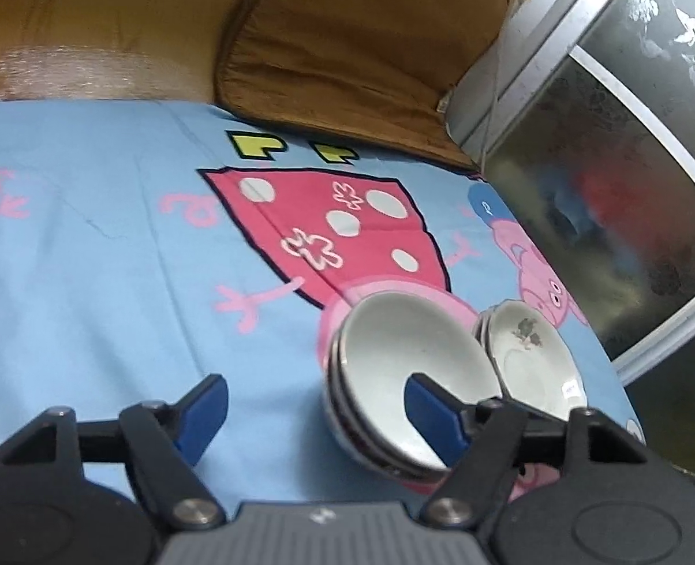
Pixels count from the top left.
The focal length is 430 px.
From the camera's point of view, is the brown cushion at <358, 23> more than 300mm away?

yes

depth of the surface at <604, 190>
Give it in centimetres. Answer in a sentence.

The estimated depth of the surface at <604, 190> from the camera is 56.1cm.

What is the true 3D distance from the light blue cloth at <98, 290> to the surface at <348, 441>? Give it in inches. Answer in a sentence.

Going straight from the light blue cloth at <98, 290> to the surface at <348, 441> covers 5.6in.

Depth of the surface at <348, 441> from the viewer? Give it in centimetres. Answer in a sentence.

The depth of the surface at <348, 441> is 17.3cm.

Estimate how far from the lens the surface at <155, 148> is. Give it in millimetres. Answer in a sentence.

From where the picture was taken, the surface at <155, 148> is about 284mm away.

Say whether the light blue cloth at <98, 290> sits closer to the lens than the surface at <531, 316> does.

yes

